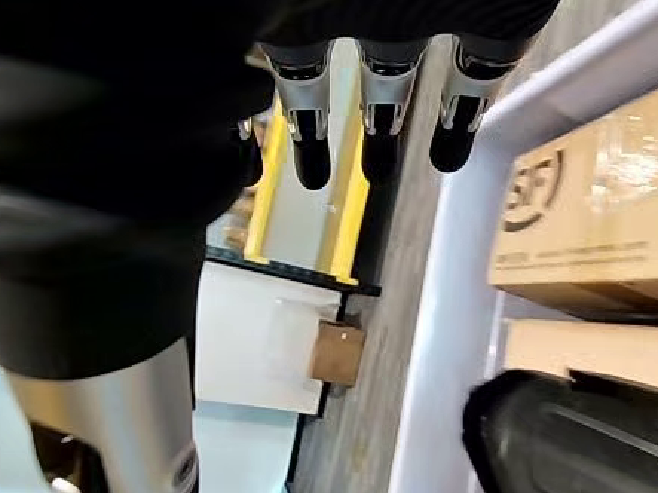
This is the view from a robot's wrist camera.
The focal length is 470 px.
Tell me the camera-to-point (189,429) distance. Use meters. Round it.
About 0.08 m
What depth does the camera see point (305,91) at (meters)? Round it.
About 0.14 m
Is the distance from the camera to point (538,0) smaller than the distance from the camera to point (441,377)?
Yes
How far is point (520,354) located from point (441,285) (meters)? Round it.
About 0.10 m
